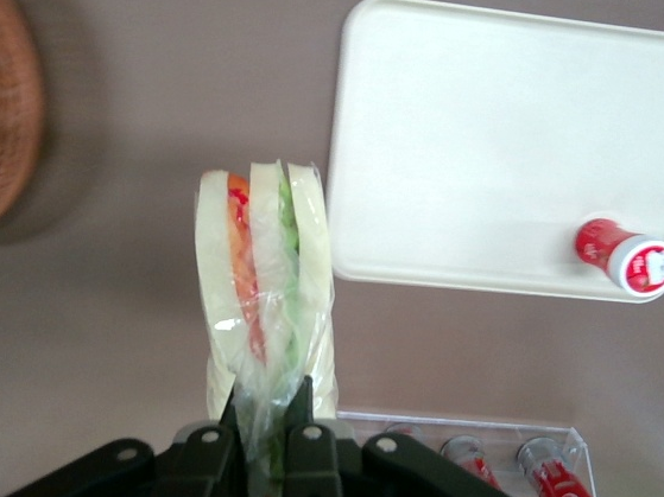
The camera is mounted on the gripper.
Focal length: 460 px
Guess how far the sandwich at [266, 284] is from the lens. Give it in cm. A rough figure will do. 15
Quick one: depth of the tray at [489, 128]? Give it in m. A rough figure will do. 0.44
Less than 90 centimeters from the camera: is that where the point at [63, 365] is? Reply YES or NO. YES
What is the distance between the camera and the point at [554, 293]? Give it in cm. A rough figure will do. 50
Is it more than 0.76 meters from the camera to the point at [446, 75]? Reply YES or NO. NO
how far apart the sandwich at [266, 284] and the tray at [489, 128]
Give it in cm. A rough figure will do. 36
